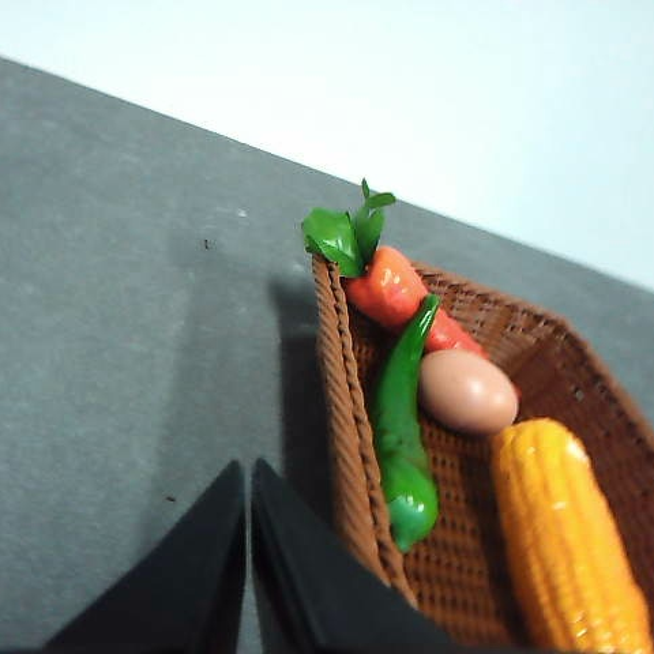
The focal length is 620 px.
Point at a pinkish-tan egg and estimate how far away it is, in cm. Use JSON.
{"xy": [466, 393], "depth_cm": 34.4}
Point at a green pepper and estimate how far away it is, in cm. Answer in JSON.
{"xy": [401, 435], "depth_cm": 29.7}
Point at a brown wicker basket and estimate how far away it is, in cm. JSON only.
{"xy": [567, 354], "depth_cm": 41.4}
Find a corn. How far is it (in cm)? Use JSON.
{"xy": [570, 538], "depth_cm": 25.5}
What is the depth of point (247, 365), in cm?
36.5
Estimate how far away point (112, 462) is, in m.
0.272
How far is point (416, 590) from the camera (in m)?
0.262
